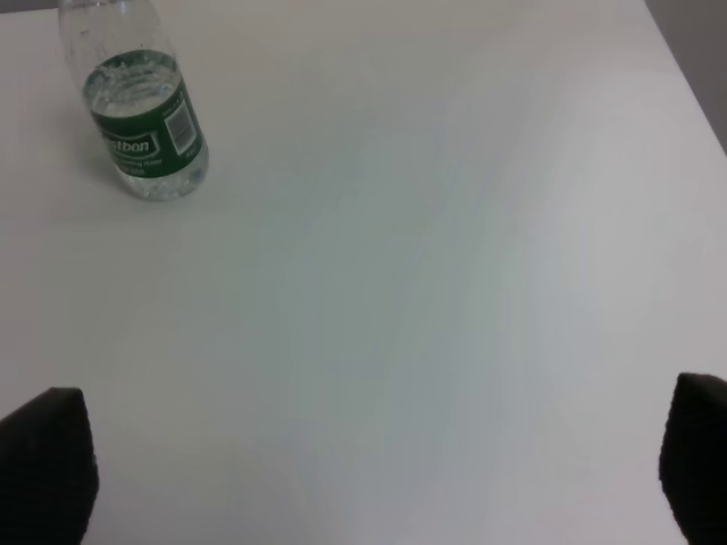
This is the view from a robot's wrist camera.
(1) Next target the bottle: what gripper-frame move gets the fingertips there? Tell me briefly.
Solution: You'd move 14 centimetres to the left, 4 centimetres up and 30 centimetres forward.
